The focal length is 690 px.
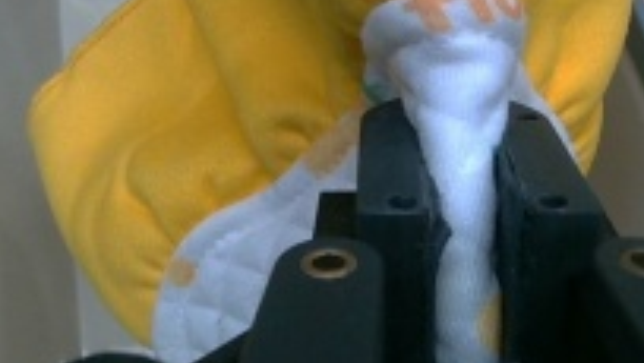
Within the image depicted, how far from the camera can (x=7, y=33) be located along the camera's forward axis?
0.785ft

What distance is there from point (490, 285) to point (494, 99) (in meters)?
0.024

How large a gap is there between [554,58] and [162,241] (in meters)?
0.096

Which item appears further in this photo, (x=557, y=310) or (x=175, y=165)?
(x=175, y=165)

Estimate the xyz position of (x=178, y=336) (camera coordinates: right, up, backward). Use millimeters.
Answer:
(-27, -29, -136)

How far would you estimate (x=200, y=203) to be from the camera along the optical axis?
0.509 ft

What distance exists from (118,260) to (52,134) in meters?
0.043

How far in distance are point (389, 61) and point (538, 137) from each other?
22mm

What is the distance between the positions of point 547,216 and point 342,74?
0.172 feet

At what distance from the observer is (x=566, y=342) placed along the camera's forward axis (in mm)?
79

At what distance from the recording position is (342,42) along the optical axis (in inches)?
4.22

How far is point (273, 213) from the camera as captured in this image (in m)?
0.128

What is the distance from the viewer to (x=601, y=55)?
136 millimetres

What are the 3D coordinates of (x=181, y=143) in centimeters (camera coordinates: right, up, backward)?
(-3.3, 0.9, -16.6)

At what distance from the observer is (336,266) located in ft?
0.246

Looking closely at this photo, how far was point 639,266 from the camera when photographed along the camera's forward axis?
71 mm

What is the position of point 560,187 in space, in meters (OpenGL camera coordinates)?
(0.028, -0.001, -0.077)

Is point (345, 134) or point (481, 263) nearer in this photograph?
point (481, 263)

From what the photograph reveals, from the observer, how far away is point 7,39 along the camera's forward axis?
0.238 metres

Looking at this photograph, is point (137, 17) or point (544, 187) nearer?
point (544, 187)

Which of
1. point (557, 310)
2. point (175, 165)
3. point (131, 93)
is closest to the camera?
point (557, 310)

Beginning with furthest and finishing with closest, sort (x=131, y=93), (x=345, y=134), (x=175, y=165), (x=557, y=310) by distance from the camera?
(x=131, y=93)
(x=175, y=165)
(x=345, y=134)
(x=557, y=310)

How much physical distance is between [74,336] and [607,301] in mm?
210
